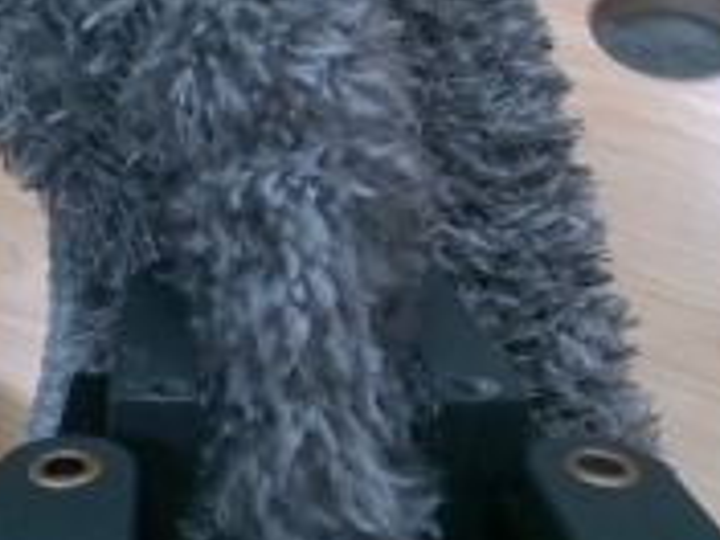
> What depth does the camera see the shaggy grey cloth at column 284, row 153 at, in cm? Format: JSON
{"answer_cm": 8.4}
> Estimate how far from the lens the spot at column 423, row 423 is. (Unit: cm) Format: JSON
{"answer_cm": 8.2}
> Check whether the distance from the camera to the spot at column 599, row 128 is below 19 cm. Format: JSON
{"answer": false}
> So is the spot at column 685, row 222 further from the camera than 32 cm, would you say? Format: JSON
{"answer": false}
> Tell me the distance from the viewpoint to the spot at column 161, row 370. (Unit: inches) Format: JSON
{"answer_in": 3.1}
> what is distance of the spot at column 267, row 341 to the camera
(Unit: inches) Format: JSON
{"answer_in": 3.1}
